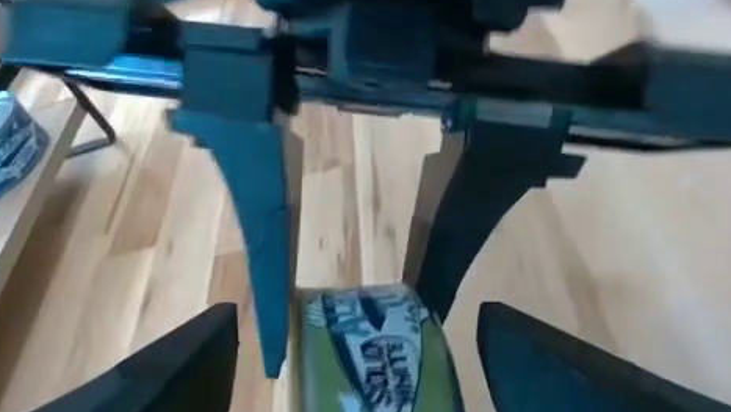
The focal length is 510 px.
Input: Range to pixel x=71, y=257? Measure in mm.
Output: 323
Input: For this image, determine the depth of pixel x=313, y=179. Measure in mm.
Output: 310
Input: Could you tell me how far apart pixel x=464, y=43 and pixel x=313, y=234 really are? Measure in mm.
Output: 172
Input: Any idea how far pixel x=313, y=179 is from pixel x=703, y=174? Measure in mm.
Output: 195
